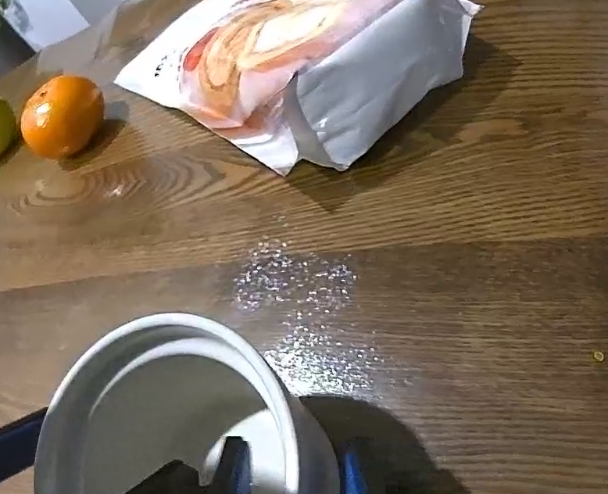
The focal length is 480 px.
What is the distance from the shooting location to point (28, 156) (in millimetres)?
353

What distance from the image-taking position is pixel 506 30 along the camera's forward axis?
239 mm

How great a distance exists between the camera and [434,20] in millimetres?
186

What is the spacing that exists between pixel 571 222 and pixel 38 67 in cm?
53.9

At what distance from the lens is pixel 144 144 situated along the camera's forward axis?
28.9cm

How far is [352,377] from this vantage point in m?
0.17

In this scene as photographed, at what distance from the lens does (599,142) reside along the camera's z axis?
7.23 inches

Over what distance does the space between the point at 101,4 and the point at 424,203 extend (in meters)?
1.40

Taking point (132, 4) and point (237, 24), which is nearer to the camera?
point (237, 24)

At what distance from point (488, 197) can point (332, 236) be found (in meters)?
0.07

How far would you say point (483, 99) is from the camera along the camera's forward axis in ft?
0.71

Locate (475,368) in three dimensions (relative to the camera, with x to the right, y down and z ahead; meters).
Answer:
(0.059, 0.040, 0.154)

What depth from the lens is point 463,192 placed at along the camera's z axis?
19.3 cm

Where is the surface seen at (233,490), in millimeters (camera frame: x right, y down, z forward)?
(-15, 50, 89)

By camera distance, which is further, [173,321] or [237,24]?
[237,24]

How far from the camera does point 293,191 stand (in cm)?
22.3

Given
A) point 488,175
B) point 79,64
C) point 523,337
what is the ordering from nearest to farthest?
point 523,337 → point 488,175 → point 79,64

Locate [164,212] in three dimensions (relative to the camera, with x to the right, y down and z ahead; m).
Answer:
(-0.073, -0.020, 0.248)

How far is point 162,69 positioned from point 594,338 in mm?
279

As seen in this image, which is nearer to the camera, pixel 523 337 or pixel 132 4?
pixel 523 337

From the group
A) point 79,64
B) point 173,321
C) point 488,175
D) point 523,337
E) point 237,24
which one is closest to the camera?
point 173,321

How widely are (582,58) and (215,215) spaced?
21.0cm

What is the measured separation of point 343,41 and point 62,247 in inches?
7.96
